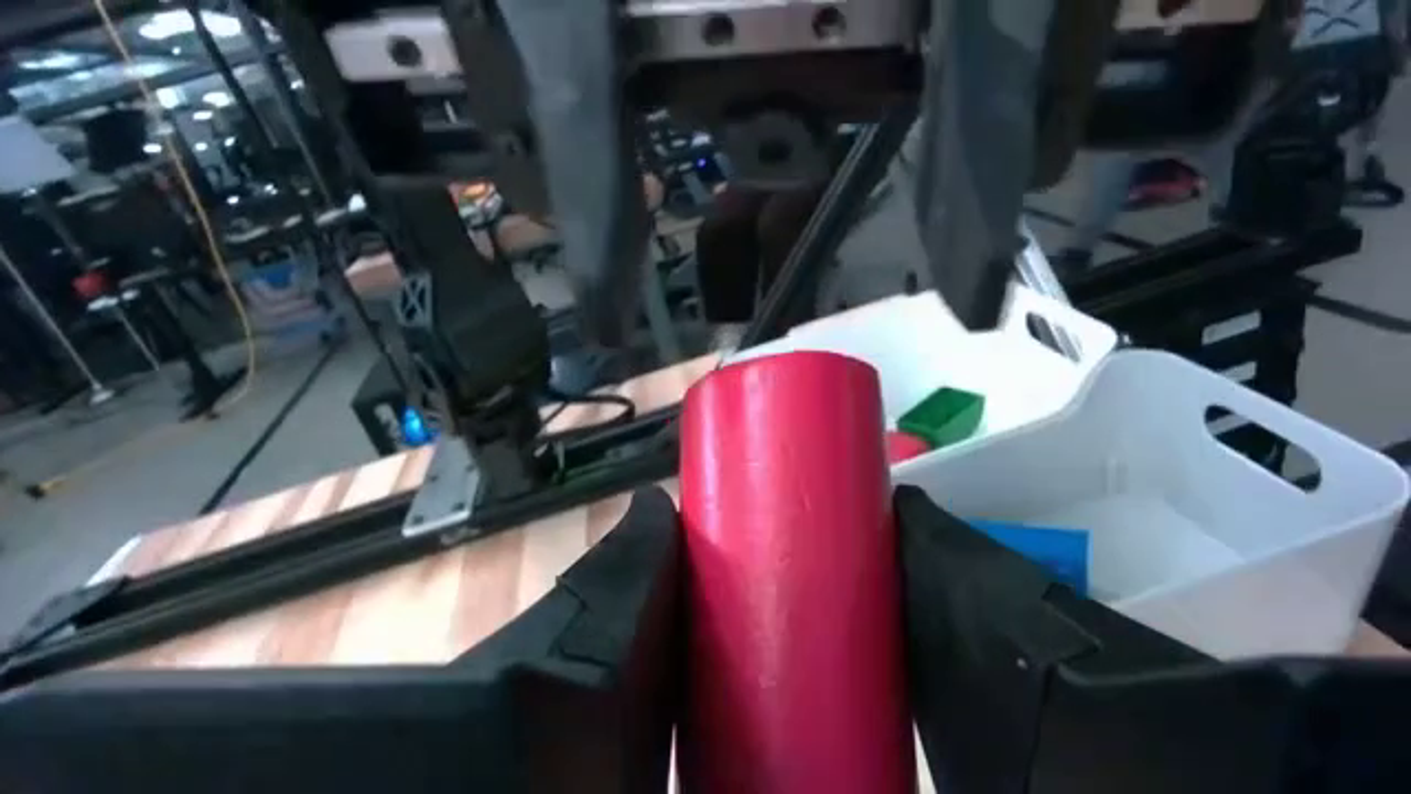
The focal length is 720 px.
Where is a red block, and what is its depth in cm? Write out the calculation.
Pixel: (792, 561)
Edges: (688, 572), (896, 572)
Apparent span = 896 - 688 = 208 px
Real span: about 2.6 cm
Distance from the camera = focal length * real span / apparent span = 720 * 2.6 / 208 = 9.0 cm
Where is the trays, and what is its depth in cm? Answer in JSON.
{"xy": [1191, 473], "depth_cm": 32.7}
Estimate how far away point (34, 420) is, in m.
4.71
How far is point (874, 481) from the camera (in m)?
0.09
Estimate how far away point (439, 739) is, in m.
0.04
